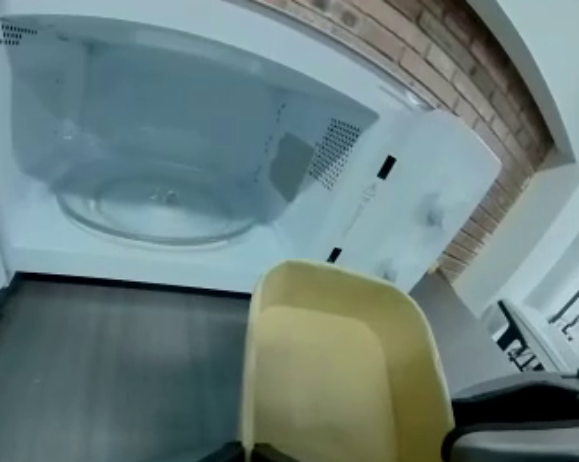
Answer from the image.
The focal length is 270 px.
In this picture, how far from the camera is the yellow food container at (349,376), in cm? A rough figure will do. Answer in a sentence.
The distance between the lens and the yellow food container at (349,376) is 15 centimetres.

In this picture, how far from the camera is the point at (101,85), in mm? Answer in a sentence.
The range from the camera to the point at (101,85) is 325 millimetres.

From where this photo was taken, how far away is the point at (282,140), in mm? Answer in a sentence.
Along the camera's viewing axis, the point at (282,140) is 391 millimetres out.

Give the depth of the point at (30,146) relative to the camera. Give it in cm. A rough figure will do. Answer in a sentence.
The distance between the lens and the point at (30,146) is 21 centimetres.

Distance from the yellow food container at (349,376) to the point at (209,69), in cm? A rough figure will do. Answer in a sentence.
A straight line from the point at (209,69) to the yellow food container at (349,376) would be 43 centimetres long.

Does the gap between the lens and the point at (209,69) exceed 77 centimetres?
No.

